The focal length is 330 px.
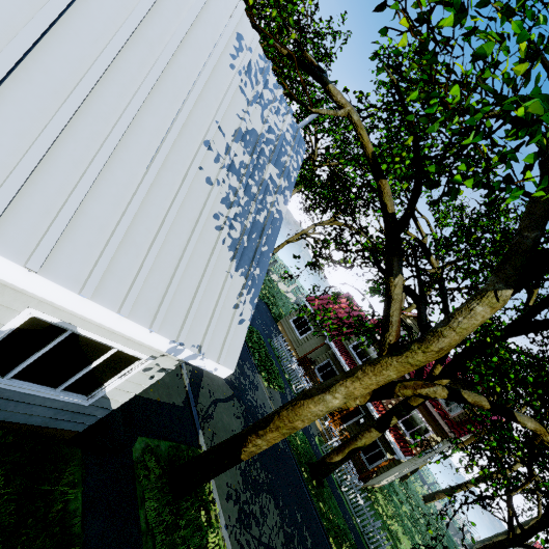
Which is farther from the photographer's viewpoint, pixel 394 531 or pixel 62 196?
pixel 394 531

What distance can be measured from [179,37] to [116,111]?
1.37 m

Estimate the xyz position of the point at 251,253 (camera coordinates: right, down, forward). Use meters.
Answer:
(-0.40, -0.35, 5.48)

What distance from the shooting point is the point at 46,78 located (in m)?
2.63

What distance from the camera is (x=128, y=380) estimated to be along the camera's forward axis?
16.6 feet

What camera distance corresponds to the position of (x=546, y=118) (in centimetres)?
217

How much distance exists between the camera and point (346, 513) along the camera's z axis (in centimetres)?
1620

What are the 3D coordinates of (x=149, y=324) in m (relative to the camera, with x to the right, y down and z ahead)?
(-1.44, 0.57, 3.74)

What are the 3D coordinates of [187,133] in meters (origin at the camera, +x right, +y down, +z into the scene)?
(-1.11, -1.78, 4.07)

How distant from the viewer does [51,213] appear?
274cm

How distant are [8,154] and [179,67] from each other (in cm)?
231

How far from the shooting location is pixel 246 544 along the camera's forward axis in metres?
8.60

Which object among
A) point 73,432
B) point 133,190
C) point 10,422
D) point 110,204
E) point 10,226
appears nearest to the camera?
point 10,226

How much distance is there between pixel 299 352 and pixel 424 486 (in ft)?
141

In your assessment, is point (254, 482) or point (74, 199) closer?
point (74, 199)

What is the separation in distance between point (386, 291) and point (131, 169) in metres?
5.31

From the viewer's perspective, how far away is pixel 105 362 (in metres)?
4.66

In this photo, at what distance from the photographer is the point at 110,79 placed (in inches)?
123

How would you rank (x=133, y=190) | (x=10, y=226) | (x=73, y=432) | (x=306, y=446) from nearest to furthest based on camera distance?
1. (x=10, y=226)
2. (x=133, y=190)
3. (x=73, y=432)
4. (x=306, y=446)

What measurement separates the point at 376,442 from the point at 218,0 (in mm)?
22935

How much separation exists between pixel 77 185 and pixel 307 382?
21831mm

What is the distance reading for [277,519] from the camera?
1064 centimetres

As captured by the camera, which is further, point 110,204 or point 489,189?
point 110,204
